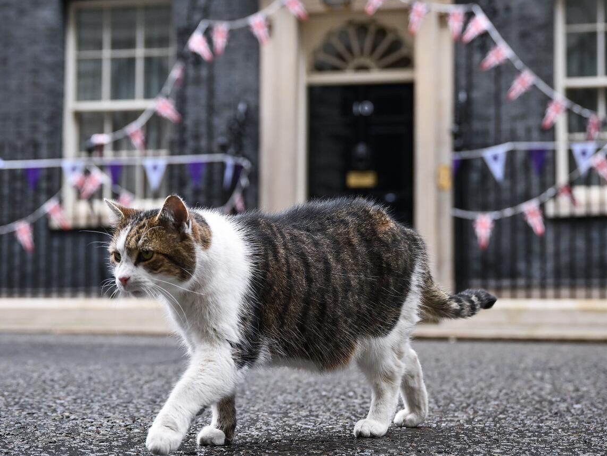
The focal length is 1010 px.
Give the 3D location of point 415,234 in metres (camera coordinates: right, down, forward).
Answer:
(0.44, 0.03, 4.00)

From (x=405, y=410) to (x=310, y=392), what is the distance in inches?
42.3

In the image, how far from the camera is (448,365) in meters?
6.56

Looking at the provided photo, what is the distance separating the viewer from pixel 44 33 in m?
12.1

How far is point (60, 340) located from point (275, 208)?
3396 millimetres

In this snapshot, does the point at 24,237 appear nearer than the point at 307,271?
No

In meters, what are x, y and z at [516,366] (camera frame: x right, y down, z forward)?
(1.37, 0.88, 6.55)

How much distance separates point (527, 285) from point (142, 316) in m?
3.95

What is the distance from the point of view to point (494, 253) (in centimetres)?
1107

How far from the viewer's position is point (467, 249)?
10963 millimetres

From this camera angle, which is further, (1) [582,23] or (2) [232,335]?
(1) [582,23]

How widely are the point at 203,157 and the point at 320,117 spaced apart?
1.71 metres

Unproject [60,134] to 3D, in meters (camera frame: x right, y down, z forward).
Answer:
(-2.93, -1.13, 12.03)

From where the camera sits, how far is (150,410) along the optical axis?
424cm

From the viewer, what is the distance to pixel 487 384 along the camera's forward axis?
17.8 feet

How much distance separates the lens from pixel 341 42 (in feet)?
39.0

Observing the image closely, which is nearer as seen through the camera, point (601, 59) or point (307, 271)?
point (307, 271)

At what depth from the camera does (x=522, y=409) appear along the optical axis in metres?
4.47

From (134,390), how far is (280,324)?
1.76m

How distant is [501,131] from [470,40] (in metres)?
1.08

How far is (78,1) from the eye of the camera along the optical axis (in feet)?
40.1
